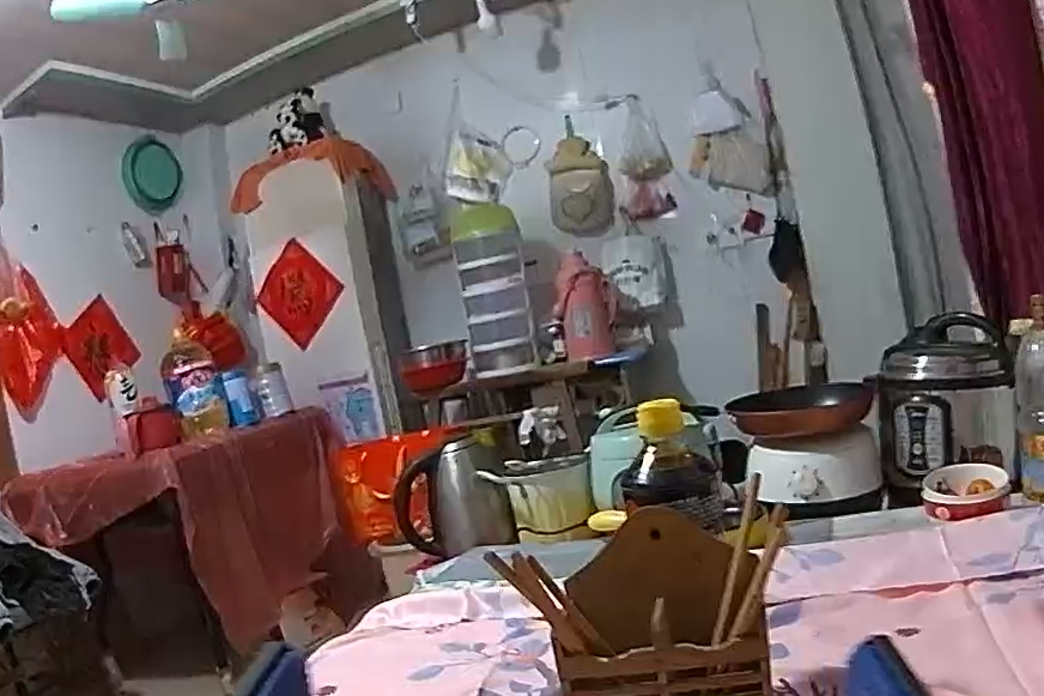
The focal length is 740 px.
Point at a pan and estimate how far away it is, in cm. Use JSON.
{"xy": [813, 409], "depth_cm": 107.0}
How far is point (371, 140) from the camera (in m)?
2.886
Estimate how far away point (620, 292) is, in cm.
262.5
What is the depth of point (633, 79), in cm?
257.2
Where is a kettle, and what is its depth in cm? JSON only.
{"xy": [467, 506], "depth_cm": 130.6}
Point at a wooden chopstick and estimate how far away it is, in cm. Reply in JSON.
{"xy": [727, 603], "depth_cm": 49.3}
